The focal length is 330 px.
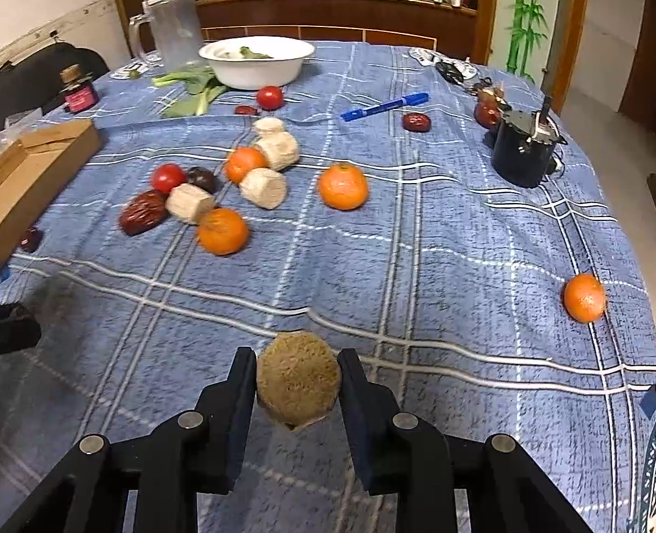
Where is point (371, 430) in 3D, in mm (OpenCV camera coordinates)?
(12, 41, 76)

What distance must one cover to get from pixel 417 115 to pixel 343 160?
105 millimetres

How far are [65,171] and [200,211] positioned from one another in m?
0.212

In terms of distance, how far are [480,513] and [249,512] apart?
110 mm

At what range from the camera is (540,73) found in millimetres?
753

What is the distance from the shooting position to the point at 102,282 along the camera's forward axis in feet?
0.651

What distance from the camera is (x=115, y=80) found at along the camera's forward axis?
49.1 centimetres

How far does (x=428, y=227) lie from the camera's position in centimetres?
23.0

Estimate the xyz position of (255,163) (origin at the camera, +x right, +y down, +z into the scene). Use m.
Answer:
(-0.055, -0.080, 0.243)

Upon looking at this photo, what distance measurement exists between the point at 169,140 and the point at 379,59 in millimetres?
356

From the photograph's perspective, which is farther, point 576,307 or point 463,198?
point 463,198

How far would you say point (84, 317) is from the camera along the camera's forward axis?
0.591ft

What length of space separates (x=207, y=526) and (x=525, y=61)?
120.2 cm

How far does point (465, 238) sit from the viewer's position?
0.733ft

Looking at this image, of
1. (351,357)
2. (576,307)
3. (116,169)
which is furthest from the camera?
(116,169)

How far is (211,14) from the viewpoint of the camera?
841 mm

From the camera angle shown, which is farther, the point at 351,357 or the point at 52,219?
the point at 52,219

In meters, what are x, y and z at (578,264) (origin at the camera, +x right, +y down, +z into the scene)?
(0.199, -0.002, 0.206)

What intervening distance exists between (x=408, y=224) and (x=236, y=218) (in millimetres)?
120

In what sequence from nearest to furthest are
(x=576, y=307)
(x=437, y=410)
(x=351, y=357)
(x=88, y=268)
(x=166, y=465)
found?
(x=166, y=465) < (x=351, y=357) < (x=437, y=410) < (x=576, y=307) < (x=88, y=268)

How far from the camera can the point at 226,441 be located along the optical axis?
0.070 meters

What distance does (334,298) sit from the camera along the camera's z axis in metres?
0.194
